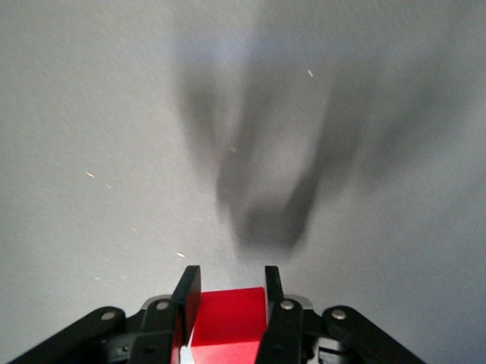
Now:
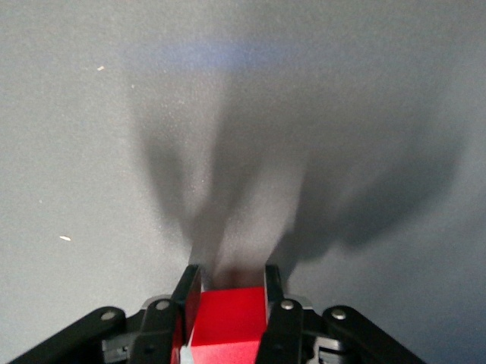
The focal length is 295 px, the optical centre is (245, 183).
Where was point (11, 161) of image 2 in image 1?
[151, 203]
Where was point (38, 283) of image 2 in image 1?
[151, 283]
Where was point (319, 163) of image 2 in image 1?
[380, 214]
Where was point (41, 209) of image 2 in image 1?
[165, 235]
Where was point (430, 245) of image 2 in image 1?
[456, 271]
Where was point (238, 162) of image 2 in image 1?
[320, 211]
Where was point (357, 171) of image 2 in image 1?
[407, 220]
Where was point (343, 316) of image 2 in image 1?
on the gripper
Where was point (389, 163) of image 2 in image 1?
[432, 216]
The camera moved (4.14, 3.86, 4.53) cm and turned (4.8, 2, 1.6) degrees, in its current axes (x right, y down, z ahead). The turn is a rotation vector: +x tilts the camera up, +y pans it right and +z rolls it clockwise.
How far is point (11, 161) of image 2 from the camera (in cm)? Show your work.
In image 1: (151, 203)
Lens distortion: small
With the camera's turn undone = (151, 203) rotated by (-4.8, -2, -1.6) degrees = (140, 231)
Disparity in x = 140 - 11 = 129 px
Pixels from centre = 140 - 245 = -105 px
Depth = (focal length * move right - pixels from centre * move ahead) / disparity = (295 * 4.14 - (-105) * 4.53) / 129 = (1221.3 - (-475.65)) / 129 = 1696.95 / 129 = 13.2 cm
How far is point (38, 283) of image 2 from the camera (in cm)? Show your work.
In image 1: (151, 283)
Lens distortion: small
With the camera's turn undone = (151, 283) rotated by (-4.8, -2, -1.6) degrees = (139, 316)
Disparity in x = 139 - 38 = 101 px
Pixels from centre = 139 - 245 = -106 px
Depth = (focal length * move right - pixels from centre * move ahead) / disparity = (295 * 4.14 - (-106) * 4.53) / 101 = (1221.3 - (-480.18)) / 101 = 1701.48 / 101 = 16.8 cm
